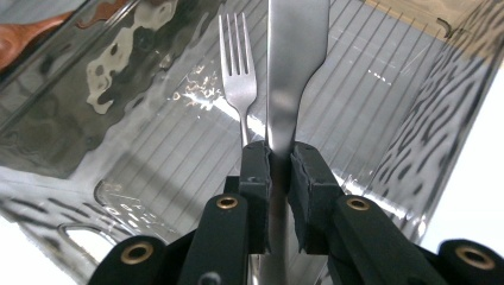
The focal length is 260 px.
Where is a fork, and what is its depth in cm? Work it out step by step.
Position in the image: (238, 76)
Edge pixels: (222, 81), (254, 77)
Apparent span = √((254 - 222)² + (81 - 77)²) = 32 px
Actual span ≈ 2.3 cm
Distance = focal length × actual span / apparent span = 260 × 2.3 / 32 = 18.7 cm
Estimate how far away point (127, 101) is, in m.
0.161
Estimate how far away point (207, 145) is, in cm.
17.6
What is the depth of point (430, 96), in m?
0.156
